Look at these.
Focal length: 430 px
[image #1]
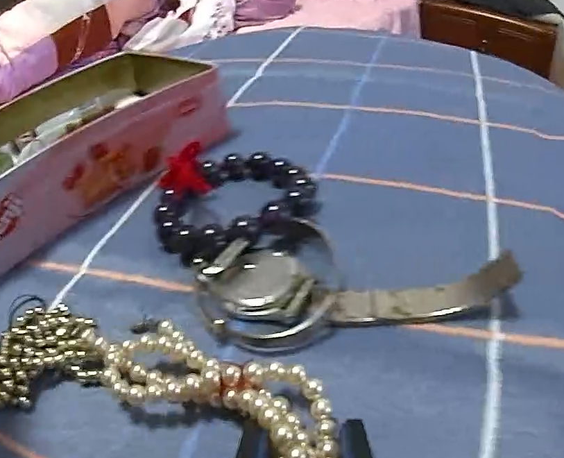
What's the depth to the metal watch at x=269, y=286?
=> ~15.7 cm
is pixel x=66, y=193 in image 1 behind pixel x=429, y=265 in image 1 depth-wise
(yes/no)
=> yes
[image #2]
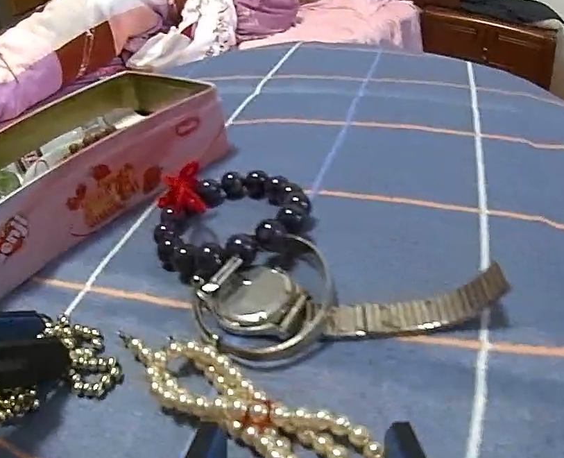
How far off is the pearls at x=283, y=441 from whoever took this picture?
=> ~11.8 cm
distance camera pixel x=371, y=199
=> ~22.0 cm
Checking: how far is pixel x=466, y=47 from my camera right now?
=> ~142.1 cm
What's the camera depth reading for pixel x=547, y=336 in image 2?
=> ~13.6 cm
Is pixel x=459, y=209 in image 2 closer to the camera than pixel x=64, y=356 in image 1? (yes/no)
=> no
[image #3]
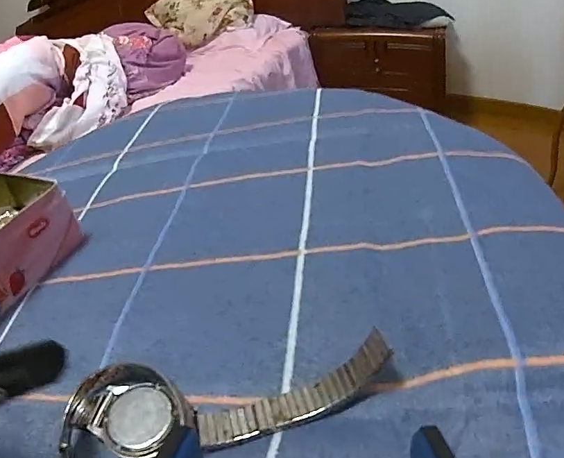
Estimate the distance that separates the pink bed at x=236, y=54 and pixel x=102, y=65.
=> ~49.9 cm
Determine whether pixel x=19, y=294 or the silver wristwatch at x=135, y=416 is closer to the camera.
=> the silver wristwatch at x=135, y=416
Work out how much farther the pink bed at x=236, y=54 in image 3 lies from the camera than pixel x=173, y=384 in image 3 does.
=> ~126.7 cm
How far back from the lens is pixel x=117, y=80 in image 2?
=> ~34.5 cm
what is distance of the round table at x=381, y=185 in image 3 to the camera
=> ~26.0 cm
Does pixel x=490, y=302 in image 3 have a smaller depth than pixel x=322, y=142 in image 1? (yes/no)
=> yes
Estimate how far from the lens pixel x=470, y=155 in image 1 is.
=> ~23.1 cm
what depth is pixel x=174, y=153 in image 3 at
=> ~36.1 cm
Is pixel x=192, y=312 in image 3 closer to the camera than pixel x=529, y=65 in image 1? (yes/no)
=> yes
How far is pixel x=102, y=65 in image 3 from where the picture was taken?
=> ~108.9 cm
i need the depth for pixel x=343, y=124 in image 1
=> ~26.8 cm
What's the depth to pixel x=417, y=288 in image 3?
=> ~18.4 cm
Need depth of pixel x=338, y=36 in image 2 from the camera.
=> ~112.5 cm
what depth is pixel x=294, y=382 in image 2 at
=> ~13.9 cm
